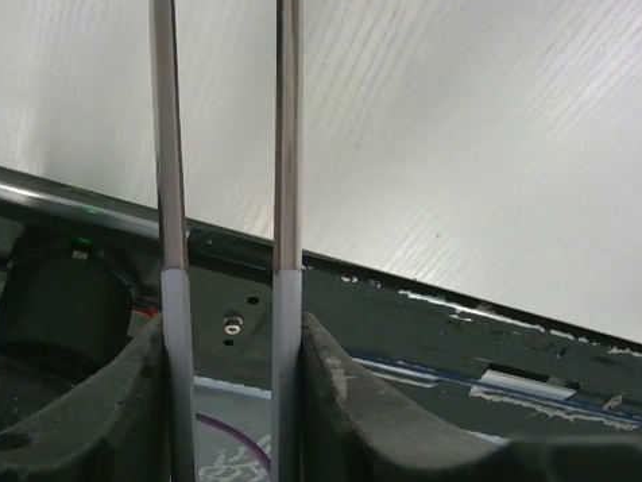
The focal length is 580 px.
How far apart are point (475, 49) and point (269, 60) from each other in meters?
0.076

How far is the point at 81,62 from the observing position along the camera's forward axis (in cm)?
21.3

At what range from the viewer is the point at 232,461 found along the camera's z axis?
44.7cm

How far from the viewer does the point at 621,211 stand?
0.291 m

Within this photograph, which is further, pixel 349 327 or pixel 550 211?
pixel 349 327

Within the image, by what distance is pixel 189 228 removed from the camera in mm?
278

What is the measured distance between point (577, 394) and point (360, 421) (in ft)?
1.227

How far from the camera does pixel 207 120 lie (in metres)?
0.236

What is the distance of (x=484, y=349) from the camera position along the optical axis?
36.4 centimetres

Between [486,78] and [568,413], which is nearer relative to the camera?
[486,78]

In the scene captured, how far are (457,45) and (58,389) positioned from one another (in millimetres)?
193

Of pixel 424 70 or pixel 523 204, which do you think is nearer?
pixel 424 70

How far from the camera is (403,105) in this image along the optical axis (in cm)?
24.0

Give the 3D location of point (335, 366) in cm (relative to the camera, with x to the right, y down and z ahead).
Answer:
(0.2, 2.2, 10.5)

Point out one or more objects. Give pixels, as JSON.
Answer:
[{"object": "tweezers", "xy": [165, 127]}]

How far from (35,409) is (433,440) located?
0.530ft

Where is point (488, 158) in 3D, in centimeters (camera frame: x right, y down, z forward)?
(7.1, -3.5, 26.2)

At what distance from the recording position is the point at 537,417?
0.420 m
